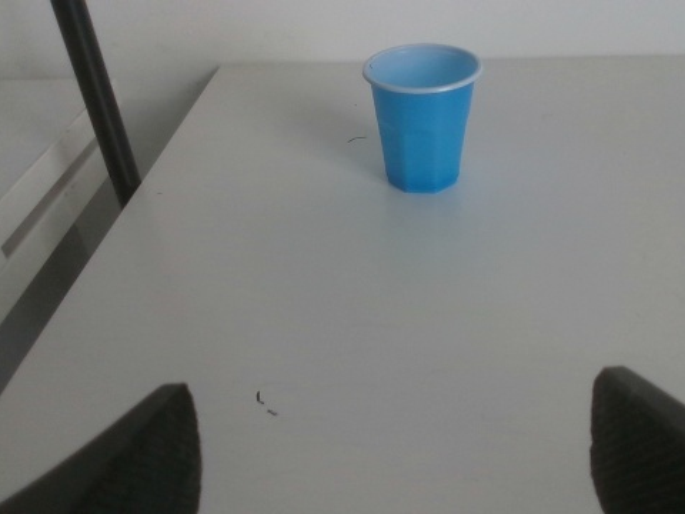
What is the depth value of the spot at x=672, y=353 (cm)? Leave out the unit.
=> 28.5
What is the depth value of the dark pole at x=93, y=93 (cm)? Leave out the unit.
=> 41.7
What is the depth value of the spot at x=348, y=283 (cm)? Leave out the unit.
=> 34.8
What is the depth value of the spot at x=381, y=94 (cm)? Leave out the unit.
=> 38.0
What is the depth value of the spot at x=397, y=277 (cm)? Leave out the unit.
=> 34.9
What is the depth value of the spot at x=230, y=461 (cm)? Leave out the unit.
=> 26.2
